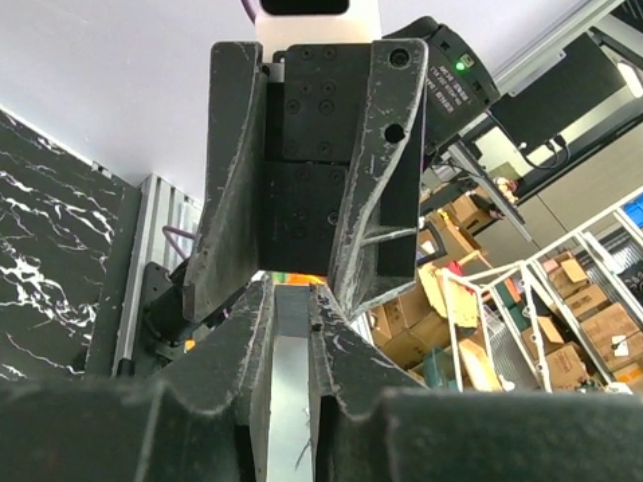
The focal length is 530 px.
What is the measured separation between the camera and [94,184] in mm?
752

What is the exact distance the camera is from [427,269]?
11.461 feet

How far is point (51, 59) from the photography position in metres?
0.705

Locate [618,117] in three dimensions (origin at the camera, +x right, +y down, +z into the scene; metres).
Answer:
(2.640, -1.103, 4.733)

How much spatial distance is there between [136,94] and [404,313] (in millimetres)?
2729

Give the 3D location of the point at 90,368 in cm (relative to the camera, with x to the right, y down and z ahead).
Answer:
(-25.3, 14.0, 56.3)

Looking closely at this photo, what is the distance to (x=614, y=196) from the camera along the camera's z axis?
14.428 feet

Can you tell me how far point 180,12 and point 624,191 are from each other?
4.533m

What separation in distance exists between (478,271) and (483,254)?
0.769 feet

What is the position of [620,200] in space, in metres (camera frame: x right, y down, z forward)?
(2.387, -0.324, 4.267)

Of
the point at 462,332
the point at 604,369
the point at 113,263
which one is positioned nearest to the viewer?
the point at 113,263

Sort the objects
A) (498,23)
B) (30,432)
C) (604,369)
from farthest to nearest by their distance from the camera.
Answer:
(604,369), (498,23), (30,432)

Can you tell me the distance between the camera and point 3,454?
3.0 cm

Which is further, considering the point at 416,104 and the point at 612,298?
the point at 612,298

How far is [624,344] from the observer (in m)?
3.850

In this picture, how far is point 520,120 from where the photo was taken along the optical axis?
40.56 inches

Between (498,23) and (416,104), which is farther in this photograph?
(498,23)

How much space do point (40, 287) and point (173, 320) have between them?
156 mm

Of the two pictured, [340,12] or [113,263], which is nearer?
[340,12]

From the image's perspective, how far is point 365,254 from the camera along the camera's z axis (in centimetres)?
19.7

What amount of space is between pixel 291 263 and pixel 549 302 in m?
4.453

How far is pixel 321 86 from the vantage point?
22.4 centimetres

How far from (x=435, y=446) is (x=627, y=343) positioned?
4.440 metres
